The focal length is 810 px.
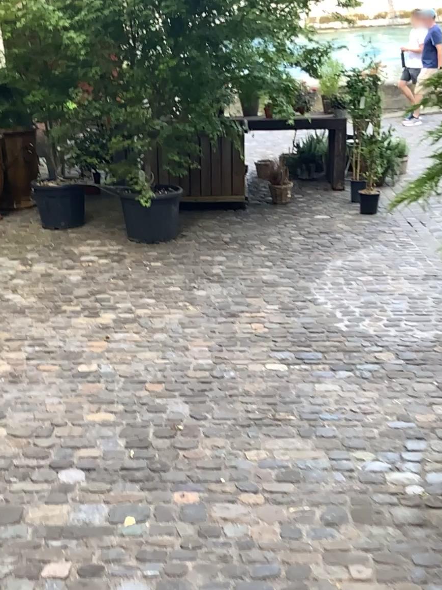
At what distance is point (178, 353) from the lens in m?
4.16

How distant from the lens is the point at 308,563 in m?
2.50

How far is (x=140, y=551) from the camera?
2546 millimetres

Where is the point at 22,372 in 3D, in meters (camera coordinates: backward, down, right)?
(-3.92, 0.38, -0.96)

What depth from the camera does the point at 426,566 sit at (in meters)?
2.49

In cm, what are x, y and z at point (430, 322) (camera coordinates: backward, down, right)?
(-460, 16, 119)

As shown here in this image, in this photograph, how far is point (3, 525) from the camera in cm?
268

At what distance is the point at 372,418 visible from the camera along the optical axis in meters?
3.47

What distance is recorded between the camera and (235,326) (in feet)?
14.9

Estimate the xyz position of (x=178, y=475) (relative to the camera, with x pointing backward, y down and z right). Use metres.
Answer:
(-3.01, 0.68, -0.16)

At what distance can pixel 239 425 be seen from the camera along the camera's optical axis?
134 inches

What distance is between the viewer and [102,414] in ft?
11.4
